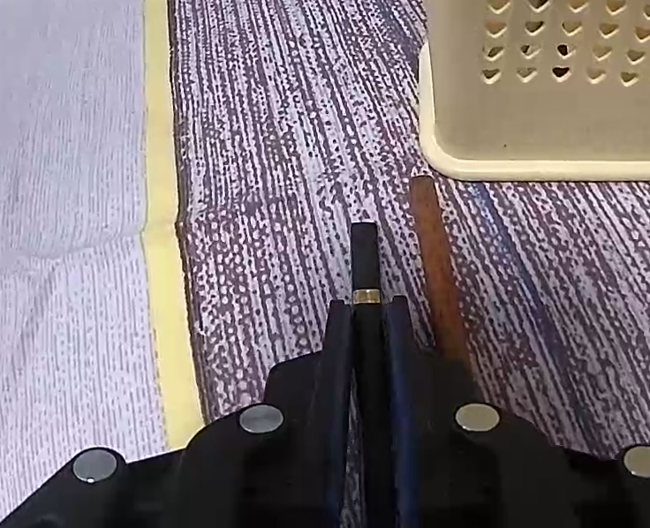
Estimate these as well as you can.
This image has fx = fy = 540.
> What distance is the point at (308, 330) from the camera at? Use a full sentence.
The range from the camera to the point at (308, 330) is 135 millimeters.
> what is distance between the point at (289, 367) and the point at (571, 481)
Use a full sentence.
A straight line from the point at (289, 367) to the point at (571, 481) would be 54 millimeters long.
> Which is further off, the point at (289, 367) or the point at (359, 8)? Use a full sentence.
Between the point at (359, 8) and the point at (289, 367), the one that lies farther from the camera is the point at (359, 8).
> The point at (46, 457) and the point at (252, 482): which is further from the camera? Use a full sentence.
Between the point at (252, 482) and the point at (46, 457), the one that lies farther from the camera is the point at (46, 457).
